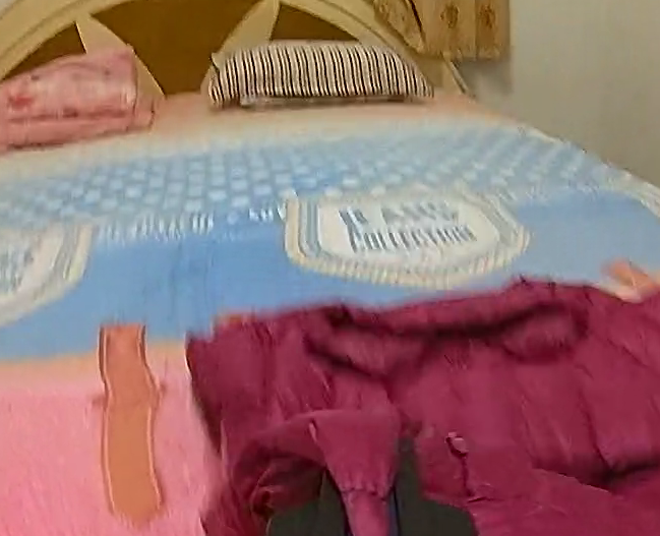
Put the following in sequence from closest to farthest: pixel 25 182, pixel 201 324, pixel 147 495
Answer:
1. pixel 147 495
2. pixel 201 324
3. pixel 25 182

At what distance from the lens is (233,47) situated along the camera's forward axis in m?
1.960

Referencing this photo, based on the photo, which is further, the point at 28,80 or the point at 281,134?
the point at 28,80

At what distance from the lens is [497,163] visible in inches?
46.53

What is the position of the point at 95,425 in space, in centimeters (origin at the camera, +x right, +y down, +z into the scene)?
(-19.3, 12.7, 47.6)

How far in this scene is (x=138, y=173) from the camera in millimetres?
1175

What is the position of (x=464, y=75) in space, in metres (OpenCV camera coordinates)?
(0.489, -0.713, 2.202)

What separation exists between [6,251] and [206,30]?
1.326 meters

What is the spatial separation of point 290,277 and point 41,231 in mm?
450

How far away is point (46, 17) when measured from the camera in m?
1.786

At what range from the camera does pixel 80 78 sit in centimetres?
161.9

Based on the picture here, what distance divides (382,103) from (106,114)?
793 millimetres

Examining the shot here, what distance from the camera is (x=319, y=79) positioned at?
1.749 metres

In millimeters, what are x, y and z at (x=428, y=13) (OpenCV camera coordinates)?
(329, -872, 2002)

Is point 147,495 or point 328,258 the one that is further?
point 328,258

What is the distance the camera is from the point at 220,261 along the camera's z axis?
30.27 inches

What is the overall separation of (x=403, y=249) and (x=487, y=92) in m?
1.648

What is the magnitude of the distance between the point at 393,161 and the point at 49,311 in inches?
28.87

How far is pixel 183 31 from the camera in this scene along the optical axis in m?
1.905

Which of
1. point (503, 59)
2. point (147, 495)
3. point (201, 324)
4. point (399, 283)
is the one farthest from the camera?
point (503, 59)

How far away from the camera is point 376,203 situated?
968mm

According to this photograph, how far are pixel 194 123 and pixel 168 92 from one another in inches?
17.77
